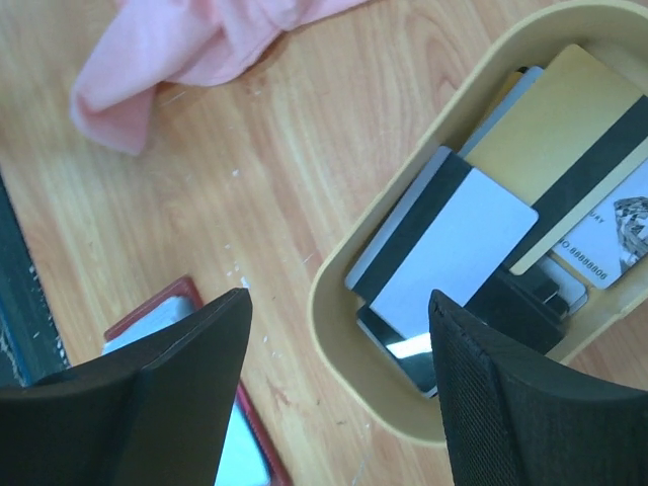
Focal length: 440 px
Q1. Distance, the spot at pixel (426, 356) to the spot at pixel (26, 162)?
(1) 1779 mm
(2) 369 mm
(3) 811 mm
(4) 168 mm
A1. 2

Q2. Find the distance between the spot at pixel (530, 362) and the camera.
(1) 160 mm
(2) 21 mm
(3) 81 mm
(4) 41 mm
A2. 3

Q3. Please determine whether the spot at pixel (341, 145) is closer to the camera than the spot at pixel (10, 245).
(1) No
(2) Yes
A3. 2

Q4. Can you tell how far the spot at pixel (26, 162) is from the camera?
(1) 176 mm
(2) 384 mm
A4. 2

